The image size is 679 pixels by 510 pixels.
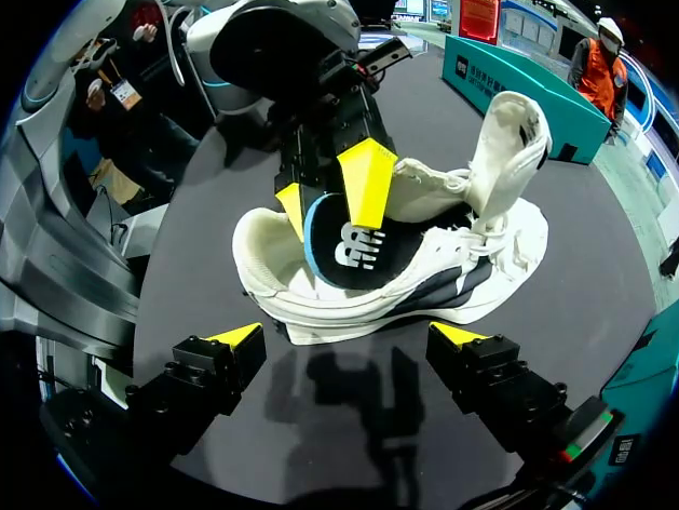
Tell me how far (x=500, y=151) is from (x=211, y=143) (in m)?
0.50

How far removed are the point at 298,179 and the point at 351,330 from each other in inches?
4.79

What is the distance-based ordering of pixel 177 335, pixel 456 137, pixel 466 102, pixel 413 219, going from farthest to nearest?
pixel 466 102 > pixel 456 137 > pixel 177 335 > pixel 413 219

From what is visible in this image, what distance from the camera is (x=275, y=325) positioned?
0.675 feet

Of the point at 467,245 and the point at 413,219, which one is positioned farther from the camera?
the point at 413,219

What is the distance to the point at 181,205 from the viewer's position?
309mm

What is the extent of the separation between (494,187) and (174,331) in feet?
1.06

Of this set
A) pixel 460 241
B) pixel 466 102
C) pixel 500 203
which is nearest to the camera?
pixel 500 203

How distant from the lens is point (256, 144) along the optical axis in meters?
0.35

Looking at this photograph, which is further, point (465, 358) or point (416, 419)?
point (416, 419)

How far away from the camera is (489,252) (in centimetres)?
11.9

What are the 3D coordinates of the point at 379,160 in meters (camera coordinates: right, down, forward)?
(0.019, -0.044, 0.100)

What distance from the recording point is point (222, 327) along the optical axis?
0.21 metres

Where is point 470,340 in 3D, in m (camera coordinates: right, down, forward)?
(0.053, 0.036, 0.078)

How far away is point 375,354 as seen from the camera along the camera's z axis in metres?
0.18

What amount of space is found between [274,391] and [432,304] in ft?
0.51

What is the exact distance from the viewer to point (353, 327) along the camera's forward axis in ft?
0.58

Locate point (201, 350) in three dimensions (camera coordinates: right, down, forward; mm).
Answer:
(-49, 34, 66)

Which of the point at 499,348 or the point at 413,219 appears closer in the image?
the point at 499,348

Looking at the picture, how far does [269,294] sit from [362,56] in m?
0.15

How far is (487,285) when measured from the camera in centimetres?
15.1

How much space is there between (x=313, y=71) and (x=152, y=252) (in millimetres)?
341

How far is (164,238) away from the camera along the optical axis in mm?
282
